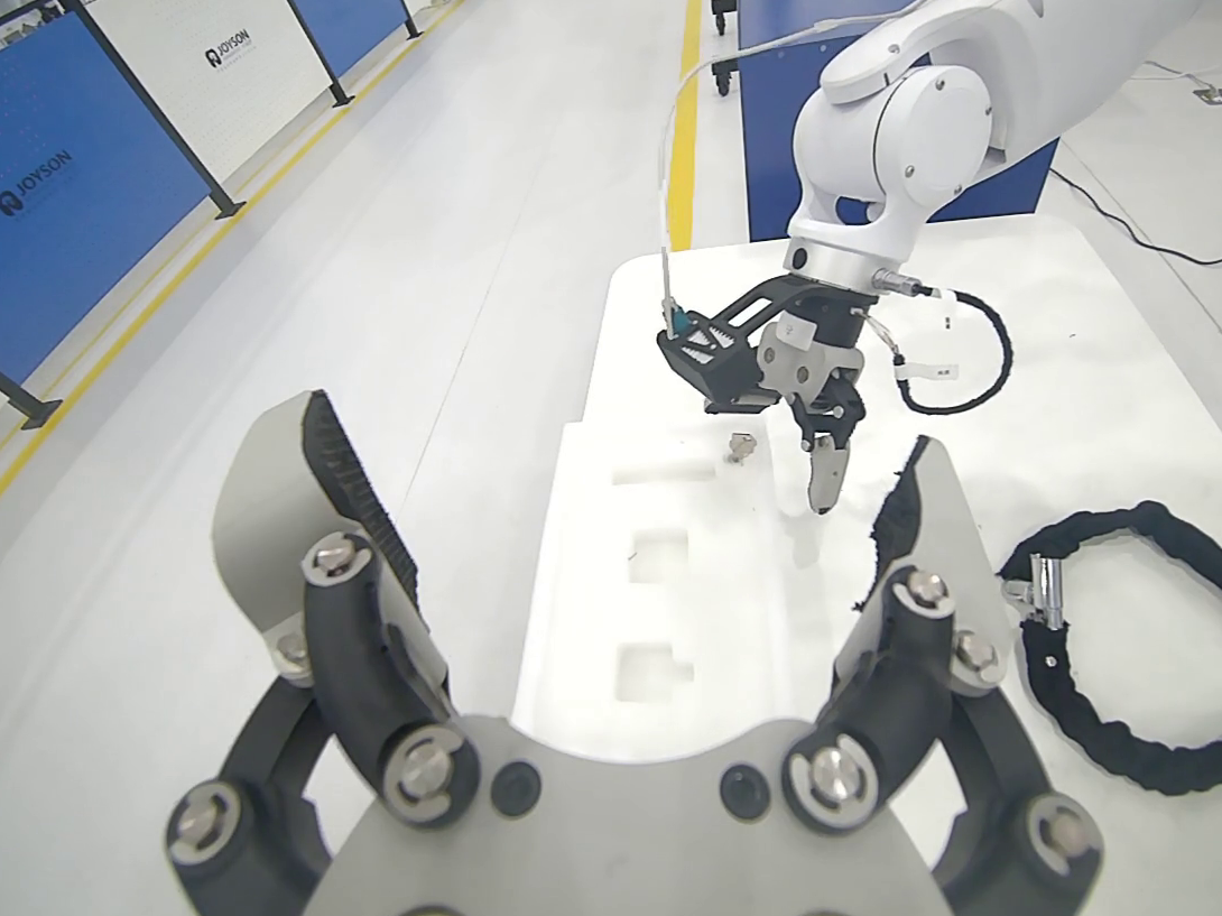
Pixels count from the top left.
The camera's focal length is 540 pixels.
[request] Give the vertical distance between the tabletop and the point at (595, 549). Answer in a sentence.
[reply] It's 3 cm up.
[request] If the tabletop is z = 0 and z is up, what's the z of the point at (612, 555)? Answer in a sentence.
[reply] It's 3 cm up.
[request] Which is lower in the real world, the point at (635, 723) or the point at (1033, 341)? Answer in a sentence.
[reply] The point at (1033, 341) is lower.
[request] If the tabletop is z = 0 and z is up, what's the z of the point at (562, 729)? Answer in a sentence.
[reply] Its height is 4 cm.
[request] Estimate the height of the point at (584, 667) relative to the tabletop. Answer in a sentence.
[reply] Its height is 3 cm.
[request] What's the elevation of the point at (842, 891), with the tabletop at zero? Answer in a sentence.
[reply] It's 37 cm up.
